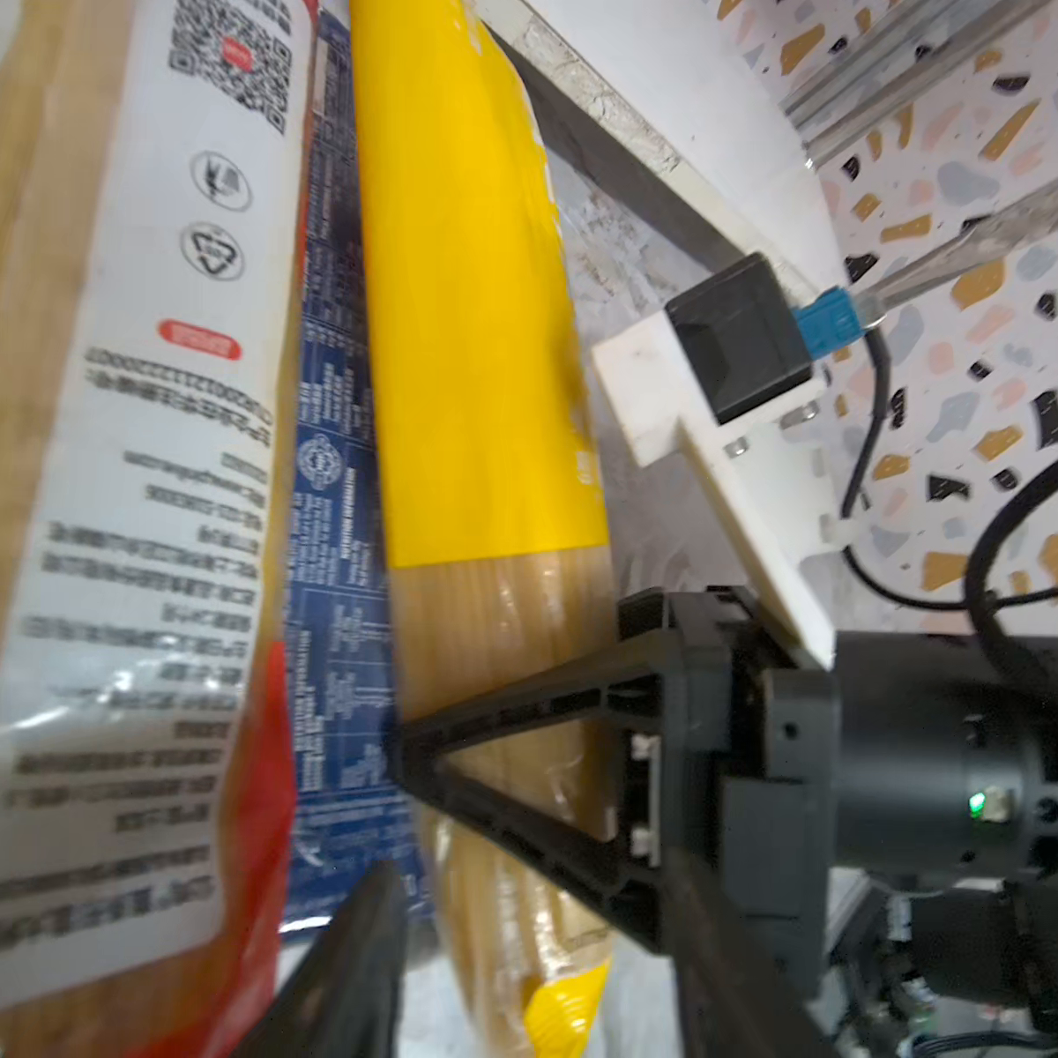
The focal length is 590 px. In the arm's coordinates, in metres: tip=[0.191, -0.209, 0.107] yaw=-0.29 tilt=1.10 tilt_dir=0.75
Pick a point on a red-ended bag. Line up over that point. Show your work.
Red-ended bag: pixel (115, 458)
Going straight down, the gripper lands at: (308, 880)
Error right in the image ≈ -0.064 m
Error up in the image ≈ 0.061 m
Image right, in the arm's axes = (cos(yaw), sin(yaw)) = (cos(-0.29), sin(-0.29)) = (0.958, -0.286)
Image up, in the arm's axes = (-sin(yaw), cos(yaw)) = (0.286, 0.958)
Move = error right × image right + error up × image up = -0.064 × (0.958, -0.286) + 0.061 × (0.286, 0.958) = (-0.044, 0.077) m
New position = tip + move = (0.191, -0.209) + (-0.044, 0.077) = (0.147, -0.132) m
Distance to move = √((-0.044)² + 0.077²) = 0.089 m
Already lined up (within 0.02 m)? 0.089 ≥ 0.02, so no
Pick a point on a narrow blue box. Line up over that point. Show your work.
Narrow blue box: pixel (334, 513)
Going straight down, the gripper lands at: (308, 880)
Error right in the image ≈ -0.010 m (measured parallel to the ground, though from here the point appears right of the landing spot)
Error up in the image ≈ 0.086 m
Image right, in the arm's axes = (cos(yaw), sin(yaw)) = (cos(-0.29), sin(-0.29)) = (0.958, -0.286)
Image up, in the arm's axes = (-sin(yaw), cos(yaw)) = (0.286, 0.958)
Move = error right × image right + error up × image up = -0.010 × (0.958, -0.286) + 0.086 × (0.286, 0.958) = (0.015, 0.085) m
New position = tip + move = (0.191, -0.209) + (0.015, 0.085) = (0.206, -0.124) m
Distance to move = √(0.015² + 0.085²) = 0.086 m
Already lined up (within 0.02 m)? 0.086 ≥ 0.02, so no
